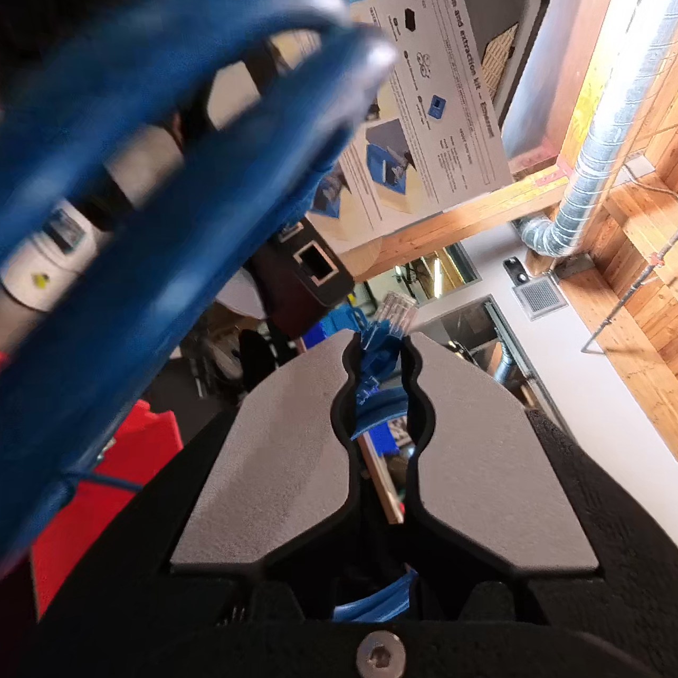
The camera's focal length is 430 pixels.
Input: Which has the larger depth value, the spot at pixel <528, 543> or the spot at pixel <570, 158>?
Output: the spot at pixel <570, 158>
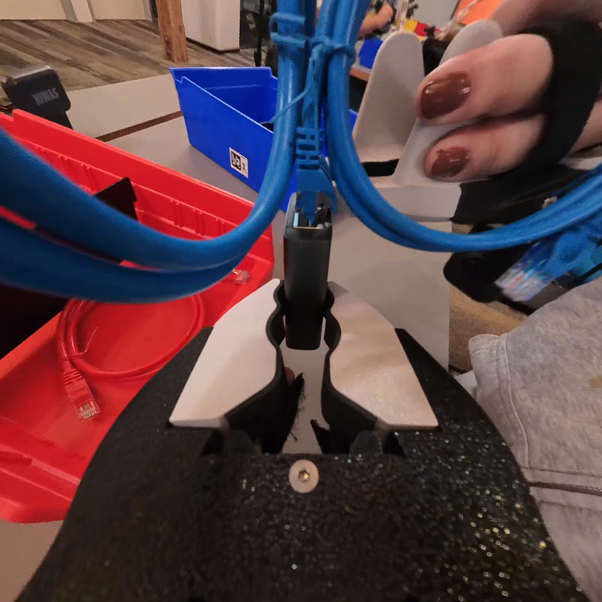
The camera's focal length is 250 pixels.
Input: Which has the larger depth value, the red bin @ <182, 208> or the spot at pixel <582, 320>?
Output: the red bin @ <182, 208>
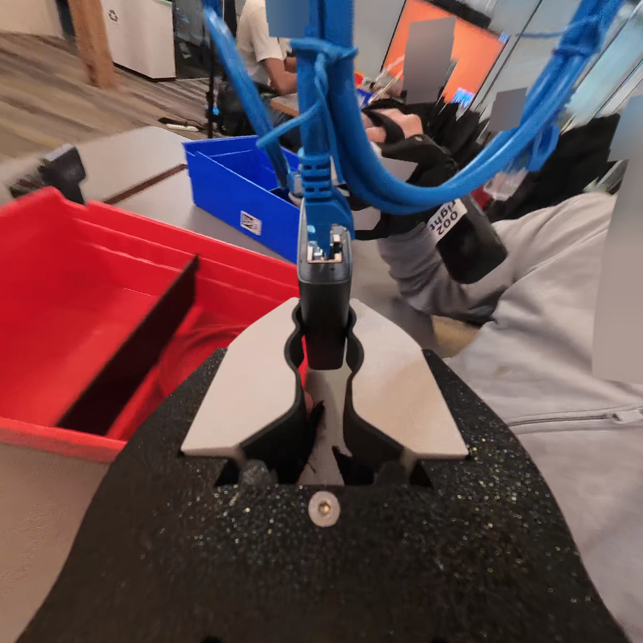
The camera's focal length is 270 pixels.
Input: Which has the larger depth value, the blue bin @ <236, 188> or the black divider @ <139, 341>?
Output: the blue bin
